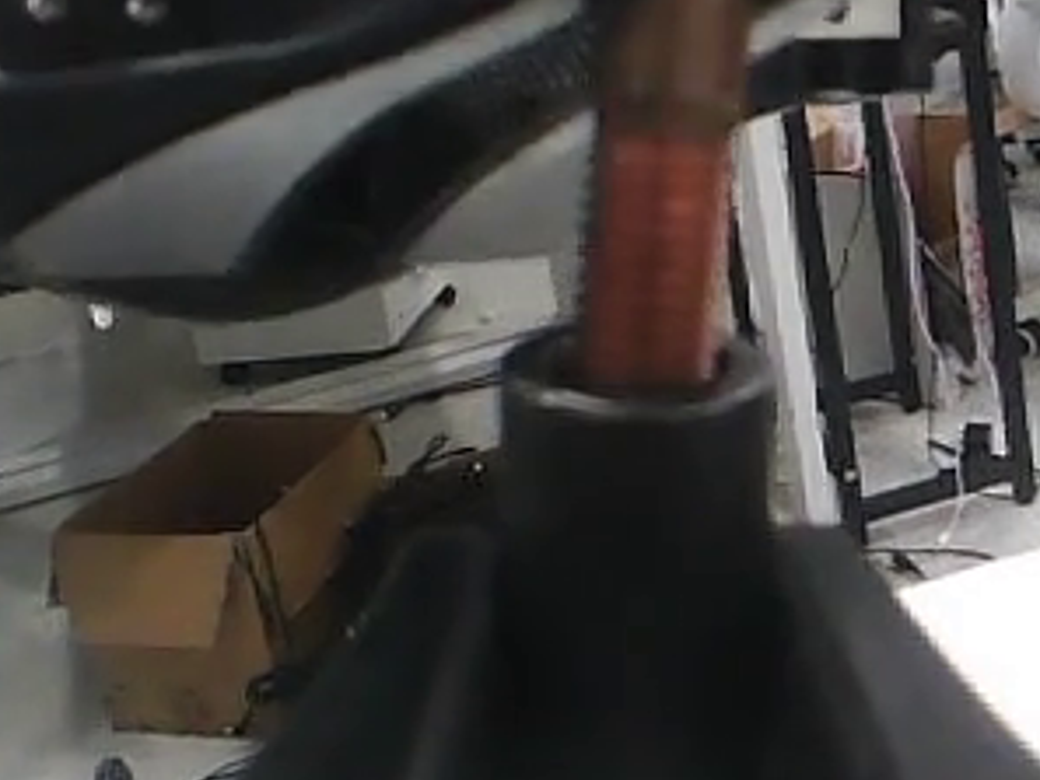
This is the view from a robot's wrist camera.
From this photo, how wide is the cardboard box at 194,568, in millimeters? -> Roughly 307 millimeters
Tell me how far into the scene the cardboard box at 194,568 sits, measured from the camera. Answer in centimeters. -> Roughly 186.3 centimeters
